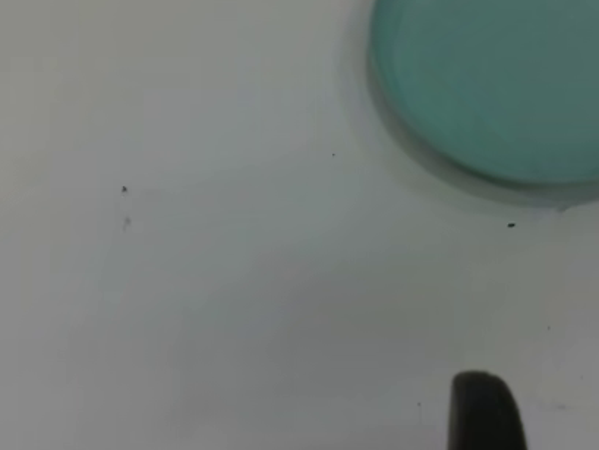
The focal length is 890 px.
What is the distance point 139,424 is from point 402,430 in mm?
128

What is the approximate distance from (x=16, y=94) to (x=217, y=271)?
0.174 metres

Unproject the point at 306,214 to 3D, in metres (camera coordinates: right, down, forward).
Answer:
(0.004, -0.006, 0.485)

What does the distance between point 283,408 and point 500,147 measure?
7.18 inches

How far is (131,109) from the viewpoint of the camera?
20.86 inches

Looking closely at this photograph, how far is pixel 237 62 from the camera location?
0.536 metres

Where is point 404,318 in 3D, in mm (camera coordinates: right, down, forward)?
(53, 48, 452)

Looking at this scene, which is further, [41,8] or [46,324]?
[41,8]

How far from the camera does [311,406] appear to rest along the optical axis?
0.437 meters

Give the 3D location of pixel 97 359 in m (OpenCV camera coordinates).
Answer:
(-0.102, 0.069, 0.462)

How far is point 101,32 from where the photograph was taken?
1.831ft

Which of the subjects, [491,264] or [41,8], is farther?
[41,8]

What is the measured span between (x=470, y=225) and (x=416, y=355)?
0.078 metres

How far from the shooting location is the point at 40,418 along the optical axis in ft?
1.483

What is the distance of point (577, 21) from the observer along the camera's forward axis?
1.698 feet

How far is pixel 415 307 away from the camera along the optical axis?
1.489 ft

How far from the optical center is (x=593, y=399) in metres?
0.422

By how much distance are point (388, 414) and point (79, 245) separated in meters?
0.191

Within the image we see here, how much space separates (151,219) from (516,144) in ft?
0.667

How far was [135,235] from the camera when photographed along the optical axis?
0.492 meters
